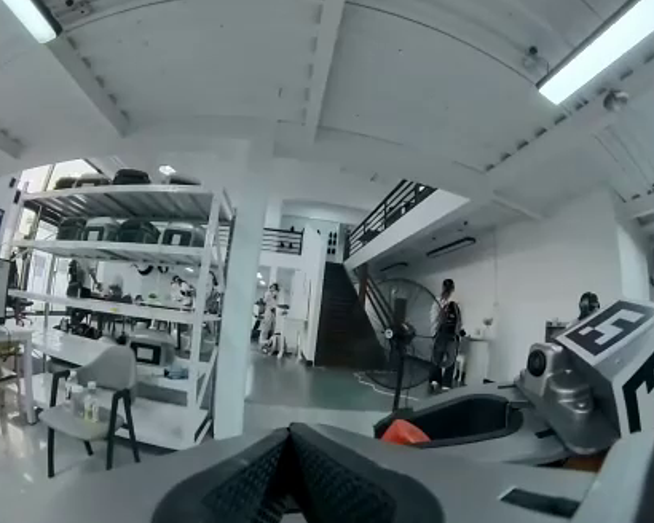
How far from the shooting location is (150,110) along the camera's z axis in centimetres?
188.1

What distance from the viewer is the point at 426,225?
377.5 cm

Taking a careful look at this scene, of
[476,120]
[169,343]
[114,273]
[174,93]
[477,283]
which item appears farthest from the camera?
[114,273]

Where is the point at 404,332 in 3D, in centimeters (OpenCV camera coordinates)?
(56.1, 49.3, 164.6)

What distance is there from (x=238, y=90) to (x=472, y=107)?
1.977 meters

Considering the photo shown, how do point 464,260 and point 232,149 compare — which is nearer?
point 232,149

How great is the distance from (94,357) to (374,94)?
116.04 inches

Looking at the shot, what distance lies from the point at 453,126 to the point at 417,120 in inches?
14.21

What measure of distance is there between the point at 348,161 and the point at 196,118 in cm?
157.7

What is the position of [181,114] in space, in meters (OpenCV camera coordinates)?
(-1.381, -1.534, 2.006)

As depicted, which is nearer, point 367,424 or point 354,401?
point 367,424

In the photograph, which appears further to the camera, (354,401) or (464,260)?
(464,260)

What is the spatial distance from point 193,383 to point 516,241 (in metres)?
4.546

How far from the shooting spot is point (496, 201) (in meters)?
2.778

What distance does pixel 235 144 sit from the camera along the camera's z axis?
7.145ft

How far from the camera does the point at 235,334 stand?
173.5 centimetres

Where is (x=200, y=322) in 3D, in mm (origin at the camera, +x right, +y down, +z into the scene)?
(-757, 354, 1277)

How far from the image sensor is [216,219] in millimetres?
1431

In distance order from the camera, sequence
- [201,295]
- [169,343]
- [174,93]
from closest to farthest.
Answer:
[201,295], [169,343], [174,93]

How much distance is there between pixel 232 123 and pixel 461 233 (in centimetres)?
415.0

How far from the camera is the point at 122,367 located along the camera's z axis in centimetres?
101.5

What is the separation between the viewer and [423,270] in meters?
5.623

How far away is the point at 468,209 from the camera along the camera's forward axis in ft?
10.022
